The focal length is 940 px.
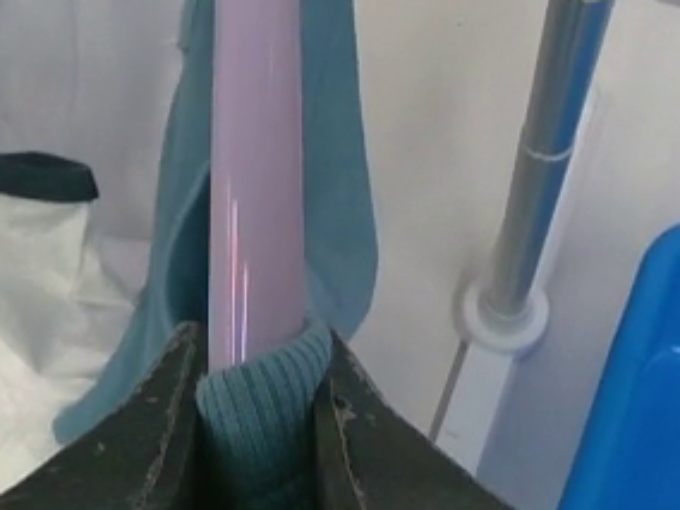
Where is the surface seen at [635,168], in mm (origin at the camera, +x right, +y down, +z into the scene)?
(211, -62, 682)

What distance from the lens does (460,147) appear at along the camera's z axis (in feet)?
2.260

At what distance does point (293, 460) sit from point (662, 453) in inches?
21.69

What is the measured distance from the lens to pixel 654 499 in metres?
0.599

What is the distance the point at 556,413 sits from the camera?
2.036 feet

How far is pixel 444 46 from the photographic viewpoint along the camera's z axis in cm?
71.9

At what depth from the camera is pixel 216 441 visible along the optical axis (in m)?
0.107

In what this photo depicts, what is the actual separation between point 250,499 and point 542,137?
0.307 metres

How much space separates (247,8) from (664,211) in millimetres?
596

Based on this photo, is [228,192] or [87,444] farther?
[228,192]

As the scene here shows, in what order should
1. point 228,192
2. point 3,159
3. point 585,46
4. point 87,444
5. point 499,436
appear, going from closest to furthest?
point 87,444
point 228,192
point 585,46
point 3,159
point 499,436

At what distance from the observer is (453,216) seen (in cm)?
66.9

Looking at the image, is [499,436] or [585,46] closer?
[585,46]

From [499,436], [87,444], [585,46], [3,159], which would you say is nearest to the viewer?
[87,444]

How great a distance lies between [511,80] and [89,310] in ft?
1.213

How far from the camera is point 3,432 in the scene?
0.608 m

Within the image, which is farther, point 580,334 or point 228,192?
point 580,334

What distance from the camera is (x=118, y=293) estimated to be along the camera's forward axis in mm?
478

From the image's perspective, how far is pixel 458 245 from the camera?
2.172 ft

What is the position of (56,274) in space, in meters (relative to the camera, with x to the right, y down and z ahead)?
(-0.144, 0.010, 0.468)

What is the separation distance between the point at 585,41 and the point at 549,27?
1.3cm

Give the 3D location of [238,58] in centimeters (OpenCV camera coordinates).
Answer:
(-1.4, -2.6, 12.2)

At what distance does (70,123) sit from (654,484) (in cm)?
42.1
